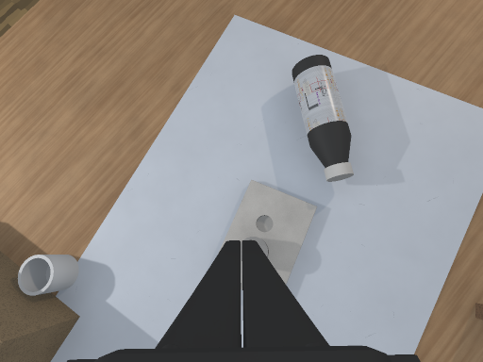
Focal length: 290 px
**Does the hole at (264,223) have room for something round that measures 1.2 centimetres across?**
Yes

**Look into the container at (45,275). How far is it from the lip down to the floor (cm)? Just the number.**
3.6

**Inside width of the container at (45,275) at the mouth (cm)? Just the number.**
3.7

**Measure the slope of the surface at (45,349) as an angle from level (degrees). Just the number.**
90

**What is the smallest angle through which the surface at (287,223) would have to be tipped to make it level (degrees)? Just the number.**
0

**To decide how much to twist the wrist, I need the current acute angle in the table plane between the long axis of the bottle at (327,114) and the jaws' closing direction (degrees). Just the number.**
81

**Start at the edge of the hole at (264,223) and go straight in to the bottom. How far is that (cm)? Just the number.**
0.6

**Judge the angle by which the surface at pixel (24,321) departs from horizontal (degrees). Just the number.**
90

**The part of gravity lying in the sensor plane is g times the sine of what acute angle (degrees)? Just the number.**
15

